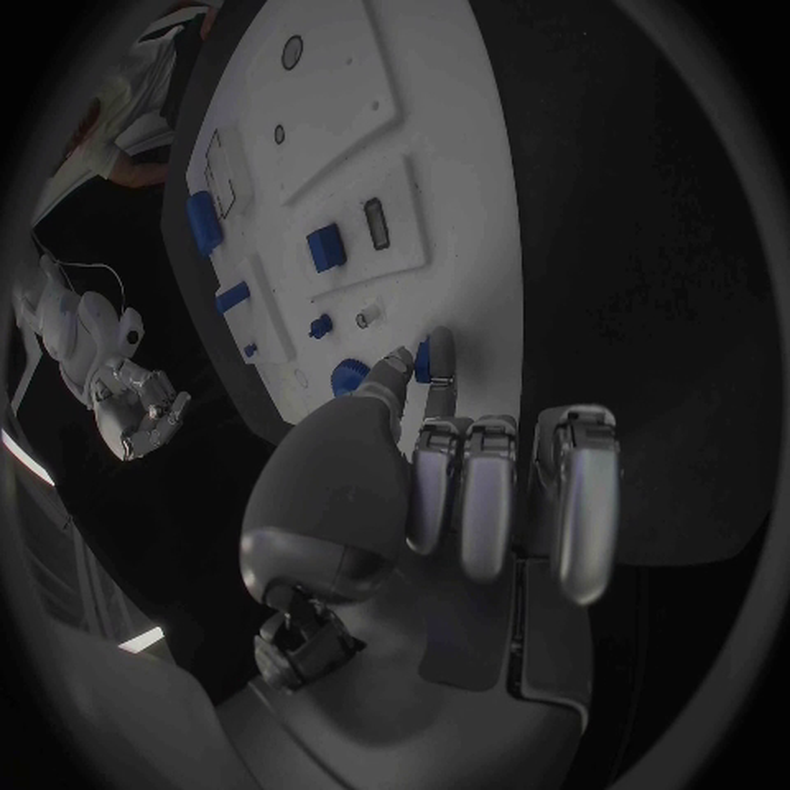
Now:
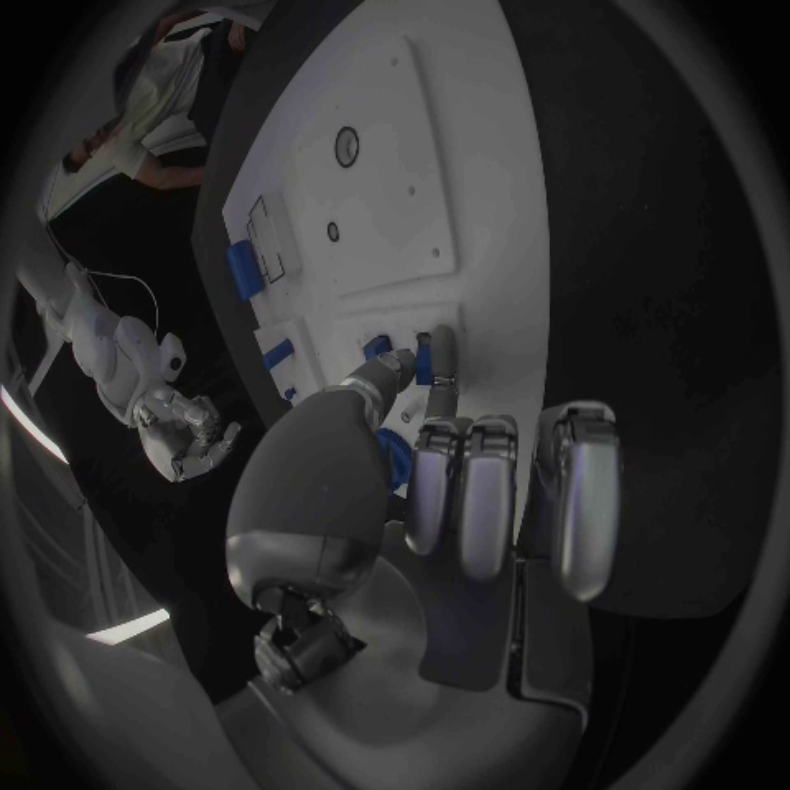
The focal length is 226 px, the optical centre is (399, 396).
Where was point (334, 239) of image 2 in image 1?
[280, 141]
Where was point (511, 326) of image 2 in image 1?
[467, 165]
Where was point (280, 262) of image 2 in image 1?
[232, 189]
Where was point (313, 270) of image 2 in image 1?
[264, 191]
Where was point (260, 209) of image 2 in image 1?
[215, 143]
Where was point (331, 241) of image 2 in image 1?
[278, 144]
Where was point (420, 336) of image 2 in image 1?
[367, 205]
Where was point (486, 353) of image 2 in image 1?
[443, 206]
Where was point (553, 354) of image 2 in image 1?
[523, 190]
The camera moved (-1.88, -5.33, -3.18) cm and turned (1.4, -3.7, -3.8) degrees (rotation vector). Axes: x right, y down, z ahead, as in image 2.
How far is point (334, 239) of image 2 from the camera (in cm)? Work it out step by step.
Match in image 1: (280, 141)
Lens distortion: too large to triangulate
Estimated depth ≈ 14.6 cm
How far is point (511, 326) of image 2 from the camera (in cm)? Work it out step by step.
Match in image 1: (467, 165)
Lens distortion: too large to triangulate
Estimated depth ≈ 11.5 cm
